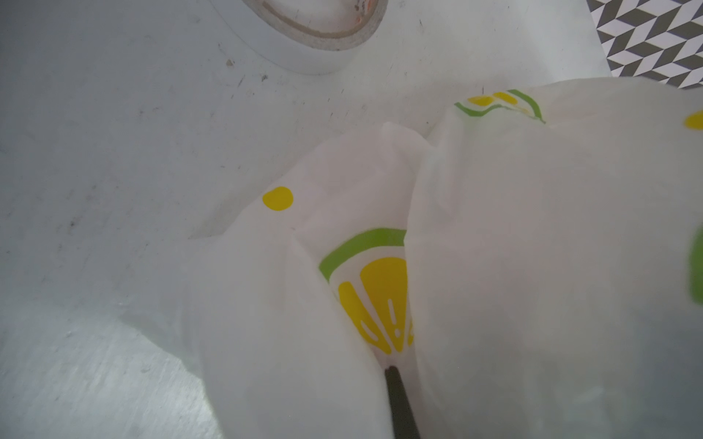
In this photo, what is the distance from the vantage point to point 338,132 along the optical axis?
0.488ft

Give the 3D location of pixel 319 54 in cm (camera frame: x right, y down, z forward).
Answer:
(-2.8, -8.5, 12.1)

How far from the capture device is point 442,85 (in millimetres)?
192

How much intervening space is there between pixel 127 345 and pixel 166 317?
16 millimetres

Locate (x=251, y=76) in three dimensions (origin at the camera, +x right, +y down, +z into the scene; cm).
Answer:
(-6.2, -7.6, 12.3)

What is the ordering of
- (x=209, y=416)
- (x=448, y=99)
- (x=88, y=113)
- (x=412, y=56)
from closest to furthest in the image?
(x=88, y=113) → (x=209, y=416) → (x=412, y=56) → (x=448, y=99)

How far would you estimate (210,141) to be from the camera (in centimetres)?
11.6

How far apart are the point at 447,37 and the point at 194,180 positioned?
7.89 inches

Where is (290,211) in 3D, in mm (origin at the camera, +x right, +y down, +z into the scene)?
(-42, -12, 121)

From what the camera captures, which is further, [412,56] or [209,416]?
[412,56]

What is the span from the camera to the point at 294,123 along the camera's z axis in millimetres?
135

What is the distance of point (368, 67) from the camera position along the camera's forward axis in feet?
0.51

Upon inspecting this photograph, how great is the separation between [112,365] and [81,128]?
0.09 meters

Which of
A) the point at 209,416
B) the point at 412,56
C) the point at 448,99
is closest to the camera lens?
the point at 209,416

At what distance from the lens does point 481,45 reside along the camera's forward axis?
21.2 centimetres

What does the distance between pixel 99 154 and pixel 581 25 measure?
482 mm

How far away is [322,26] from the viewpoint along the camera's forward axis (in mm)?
139

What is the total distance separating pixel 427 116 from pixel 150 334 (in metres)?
0.20

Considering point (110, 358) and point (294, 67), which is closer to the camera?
point (110, 358)

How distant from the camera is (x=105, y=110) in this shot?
0.10 meters

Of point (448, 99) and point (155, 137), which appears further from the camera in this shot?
point (448, 99)

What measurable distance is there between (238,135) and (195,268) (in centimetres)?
6.3

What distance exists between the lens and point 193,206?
11.4 cm
